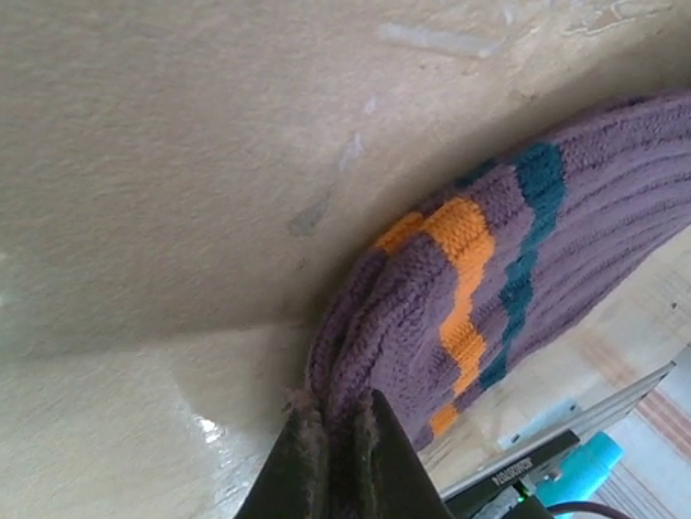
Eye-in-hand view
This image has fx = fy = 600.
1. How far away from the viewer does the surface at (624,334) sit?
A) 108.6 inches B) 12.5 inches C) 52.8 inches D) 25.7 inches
B
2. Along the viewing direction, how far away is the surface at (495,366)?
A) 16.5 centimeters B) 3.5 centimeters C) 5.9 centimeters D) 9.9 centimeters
A
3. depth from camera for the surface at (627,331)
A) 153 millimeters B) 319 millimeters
B
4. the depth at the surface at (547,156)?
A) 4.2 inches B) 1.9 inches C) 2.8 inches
A
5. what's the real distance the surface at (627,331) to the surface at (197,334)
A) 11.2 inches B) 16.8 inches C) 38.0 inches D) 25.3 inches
A
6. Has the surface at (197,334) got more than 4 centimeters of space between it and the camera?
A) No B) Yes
B
